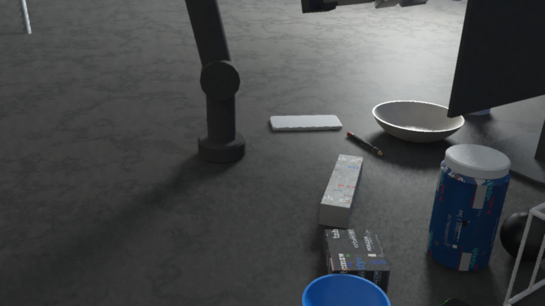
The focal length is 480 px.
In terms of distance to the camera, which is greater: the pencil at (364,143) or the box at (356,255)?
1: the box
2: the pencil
2
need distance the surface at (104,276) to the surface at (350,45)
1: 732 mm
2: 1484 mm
2
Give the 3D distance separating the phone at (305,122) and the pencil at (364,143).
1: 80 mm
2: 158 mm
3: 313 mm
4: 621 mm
2
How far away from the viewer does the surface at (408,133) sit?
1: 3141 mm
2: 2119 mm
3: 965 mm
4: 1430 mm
3
